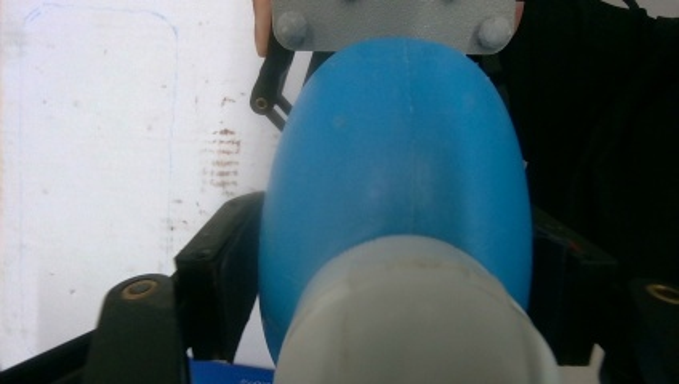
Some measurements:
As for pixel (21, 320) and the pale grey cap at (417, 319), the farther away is pixel (21, 320).
